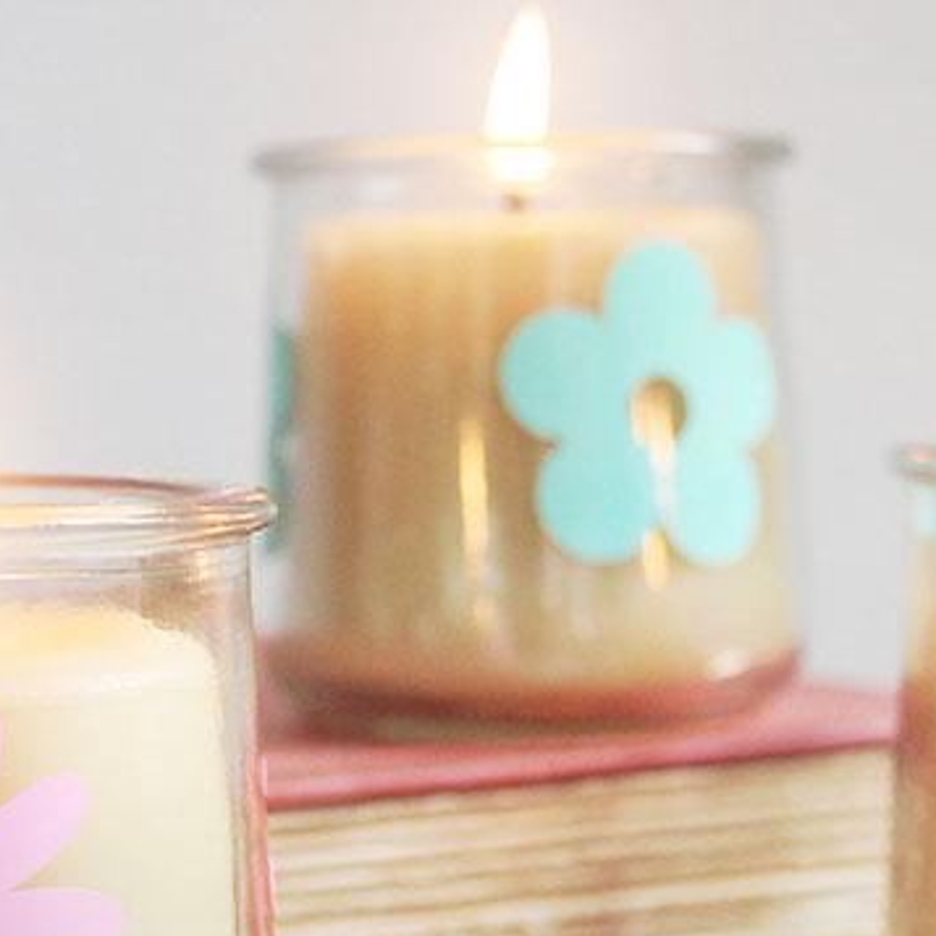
- In terms of distance to the camera, which is greater: the book or pixel column 315, row 82?
- Pixel column 315, row 82.
- How far is pixel column 748, row 305 from where the picture was taken? [centimeters]
- 59.4 centimeters.
- What's the depth of pixel column 24, row 651 in this frame? [centimeters]
- 45.0 centimeters.
- I'd like the distance from the camera to pixel column 622, row 570. [centimeters]
- 57.7 centimeters.
- How far is pixel column 748, row 305 from the book located at column 580, row 887? [centimeters]
- 8.0 centimeters.
- I'm wondering how far pixel column 24, row 651 is from pixel column 315, row 82. [centimeters]
- 26.8 centimeters.
